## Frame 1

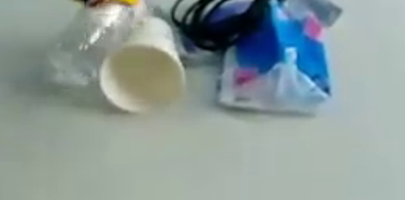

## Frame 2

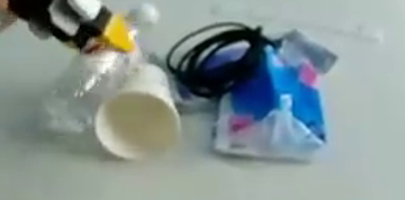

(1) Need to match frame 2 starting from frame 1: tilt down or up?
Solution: Up.
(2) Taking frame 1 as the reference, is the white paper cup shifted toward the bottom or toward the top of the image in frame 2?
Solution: Toward the bottom.
